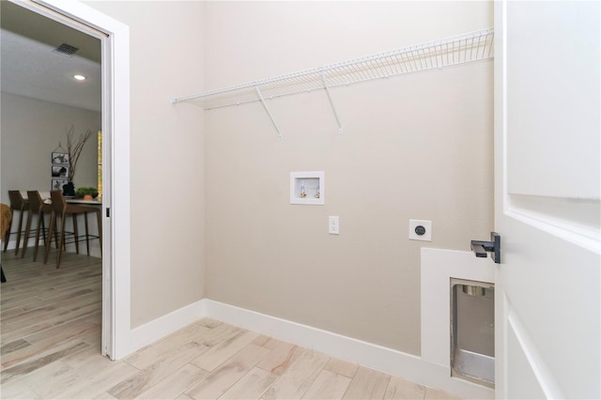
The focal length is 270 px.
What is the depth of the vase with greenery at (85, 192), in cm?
444.9
